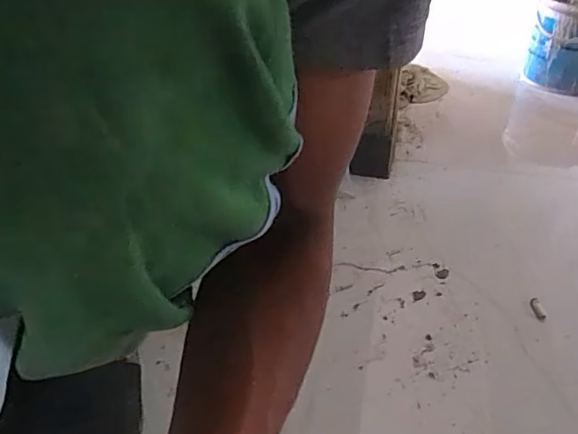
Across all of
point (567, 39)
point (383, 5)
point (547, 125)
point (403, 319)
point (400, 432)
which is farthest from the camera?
point (547, 125)

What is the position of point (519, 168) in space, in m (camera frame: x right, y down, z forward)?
(0.662, -0.140, 1.342)

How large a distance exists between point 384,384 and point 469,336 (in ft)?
0.373

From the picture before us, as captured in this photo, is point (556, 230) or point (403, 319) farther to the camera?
point (556, 230)

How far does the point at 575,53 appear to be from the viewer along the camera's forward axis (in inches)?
42.24

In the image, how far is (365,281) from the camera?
58.5cm

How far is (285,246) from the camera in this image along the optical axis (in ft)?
1.056

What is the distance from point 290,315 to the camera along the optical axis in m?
0.299

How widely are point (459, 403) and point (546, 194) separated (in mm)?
1039

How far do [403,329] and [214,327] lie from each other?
0.278 meters

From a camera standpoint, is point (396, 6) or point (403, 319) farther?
point (403, 319)

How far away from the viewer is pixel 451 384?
18.51 inches

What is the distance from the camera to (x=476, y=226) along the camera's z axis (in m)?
1.567

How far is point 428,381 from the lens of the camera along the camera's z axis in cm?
47.2

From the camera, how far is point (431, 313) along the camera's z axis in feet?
1.779

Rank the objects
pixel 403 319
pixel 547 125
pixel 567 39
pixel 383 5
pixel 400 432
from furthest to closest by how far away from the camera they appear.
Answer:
pixel 547 125, pixel 567 39, pixel 403 319, pixel 400 432, pixel 383 5

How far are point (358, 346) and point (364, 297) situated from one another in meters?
0.070

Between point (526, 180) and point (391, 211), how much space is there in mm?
829

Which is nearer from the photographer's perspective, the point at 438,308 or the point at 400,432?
the point at 400,432

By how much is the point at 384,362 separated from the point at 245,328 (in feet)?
0.791

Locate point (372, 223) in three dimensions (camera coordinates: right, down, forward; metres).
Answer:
(0.118, 0.009, 0.680)

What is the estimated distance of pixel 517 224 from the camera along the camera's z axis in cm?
140.2

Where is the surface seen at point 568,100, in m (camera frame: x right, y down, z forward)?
(0.670, -0.280, 1.100)
